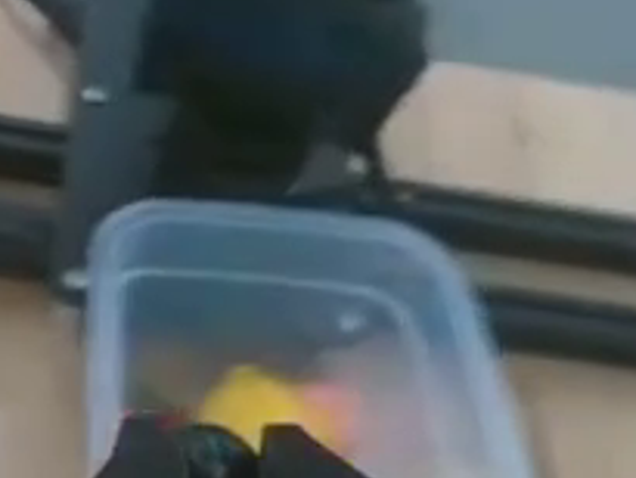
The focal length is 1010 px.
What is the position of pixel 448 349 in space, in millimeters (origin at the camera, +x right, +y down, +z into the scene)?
(40, 36, 337)

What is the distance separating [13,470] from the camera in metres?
0.334

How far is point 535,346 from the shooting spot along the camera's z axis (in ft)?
1.467

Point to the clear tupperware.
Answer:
[308,355]

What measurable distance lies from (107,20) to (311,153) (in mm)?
144

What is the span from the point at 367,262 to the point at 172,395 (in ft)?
0.268

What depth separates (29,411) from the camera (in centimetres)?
35.2

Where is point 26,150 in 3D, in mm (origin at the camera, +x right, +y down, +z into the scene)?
(-121, -37, 411)

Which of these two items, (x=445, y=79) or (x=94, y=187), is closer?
(x=94, y=187)

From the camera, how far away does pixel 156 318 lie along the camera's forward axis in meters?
0.354

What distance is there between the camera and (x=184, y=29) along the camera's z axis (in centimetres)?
31.2

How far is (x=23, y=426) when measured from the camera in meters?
0.347

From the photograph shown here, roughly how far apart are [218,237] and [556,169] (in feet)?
0.839

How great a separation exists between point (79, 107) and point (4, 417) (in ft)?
0.475

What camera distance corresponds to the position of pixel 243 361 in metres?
0.374

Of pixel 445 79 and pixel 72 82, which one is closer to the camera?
pixel 72 82

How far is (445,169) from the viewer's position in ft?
1.685

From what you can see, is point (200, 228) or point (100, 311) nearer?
point (100, 311)
